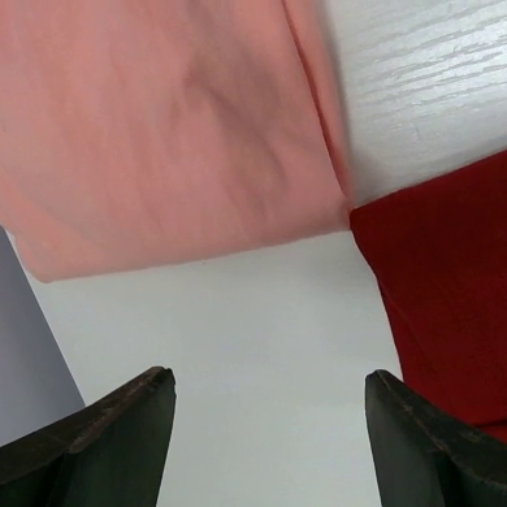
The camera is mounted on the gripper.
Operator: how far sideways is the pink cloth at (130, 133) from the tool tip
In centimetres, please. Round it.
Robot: Best guess: 5 centimetres left.
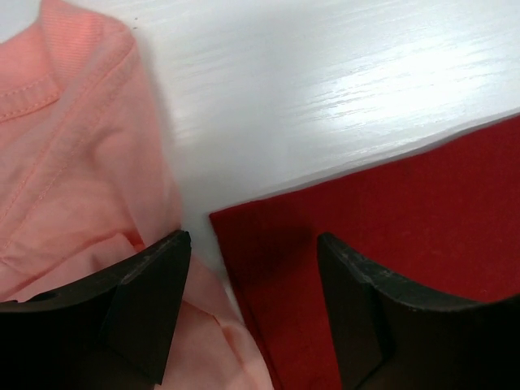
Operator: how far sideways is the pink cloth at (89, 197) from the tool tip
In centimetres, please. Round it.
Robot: Best guess: 6 centimetres left.
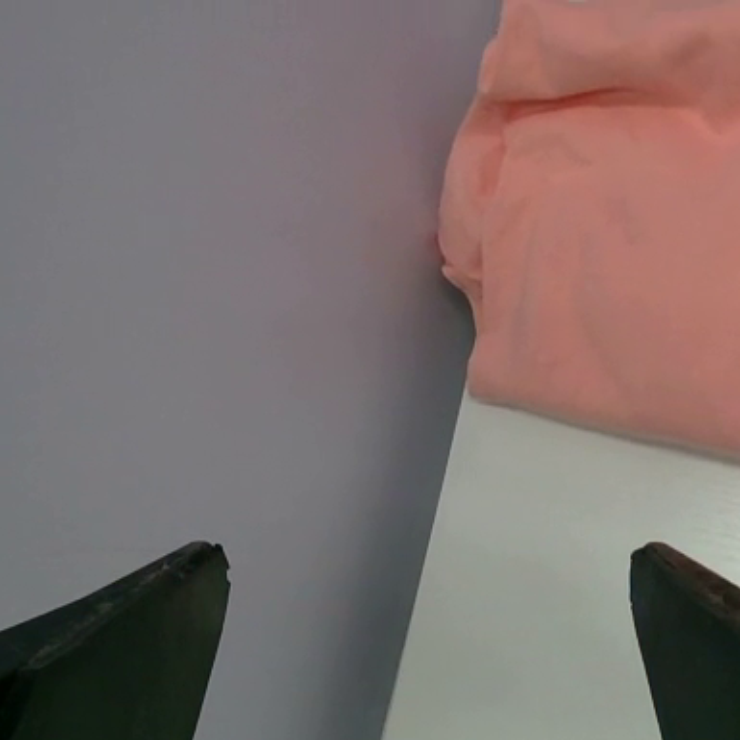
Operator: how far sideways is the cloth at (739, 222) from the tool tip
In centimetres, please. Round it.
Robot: Best guess: 12 centimetres right.
